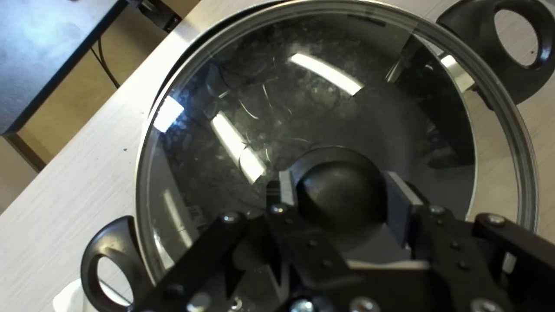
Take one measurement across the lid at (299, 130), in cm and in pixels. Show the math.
Real size ≈ 24.2 cm
Opposite edges: (140, 153), (510, 101)
Size in the image = √((510 − 140)² + (153 − 101)²) = 374 px
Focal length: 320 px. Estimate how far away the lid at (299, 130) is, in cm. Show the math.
Depth = focal length × real size ÷ size in the image = 320 × 24.2 ÷ 374 = 20.7 cm
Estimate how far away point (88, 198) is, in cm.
36.2
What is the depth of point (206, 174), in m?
0.217
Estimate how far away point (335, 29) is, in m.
0.217
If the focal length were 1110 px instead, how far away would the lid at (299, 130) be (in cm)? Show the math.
Depth = focal length × real size ÷ size in the image = 1110 × 24.2 ÷ 374 = 71.8 cm
